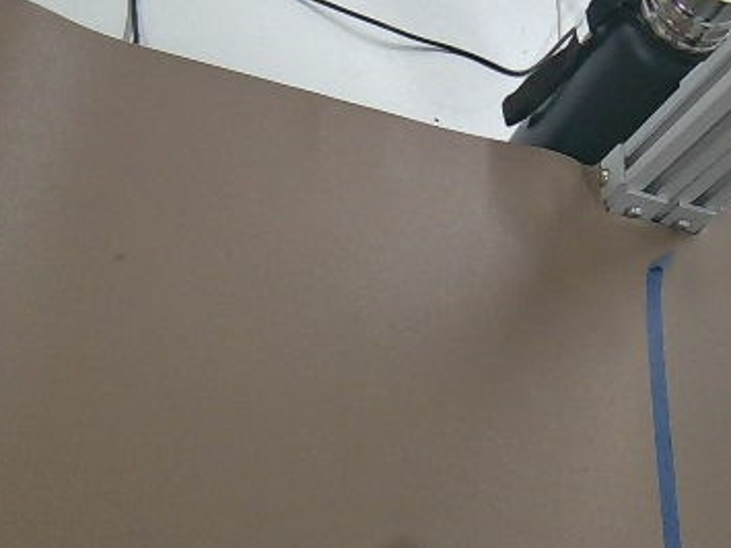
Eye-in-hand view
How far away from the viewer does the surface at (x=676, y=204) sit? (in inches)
20.5 inches
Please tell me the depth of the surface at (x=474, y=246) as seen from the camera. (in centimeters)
49.6 centimeters
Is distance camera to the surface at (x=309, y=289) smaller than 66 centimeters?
yes
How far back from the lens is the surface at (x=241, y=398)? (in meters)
0.421 meters
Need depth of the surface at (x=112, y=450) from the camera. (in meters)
0.395 meters
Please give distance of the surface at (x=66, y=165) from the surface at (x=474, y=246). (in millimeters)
198 millimeters
